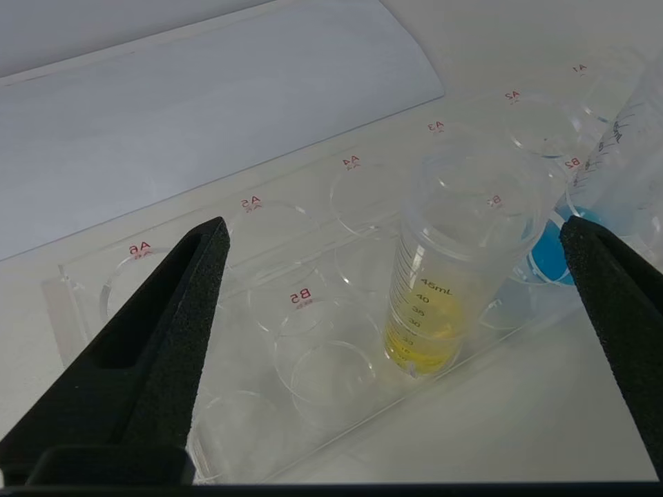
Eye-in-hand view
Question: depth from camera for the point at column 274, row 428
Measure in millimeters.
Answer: I'd estimate 182 mm.

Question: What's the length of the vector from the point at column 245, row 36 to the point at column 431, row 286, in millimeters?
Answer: My estimate is 235 mm.

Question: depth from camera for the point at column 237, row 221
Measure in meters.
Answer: That's 0.222 m.

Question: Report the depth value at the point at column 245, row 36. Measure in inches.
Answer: I'd estimate 10.8 in.

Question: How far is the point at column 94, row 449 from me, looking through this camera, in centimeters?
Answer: Approximately 6.2 cm.

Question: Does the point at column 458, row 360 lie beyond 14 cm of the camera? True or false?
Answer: True

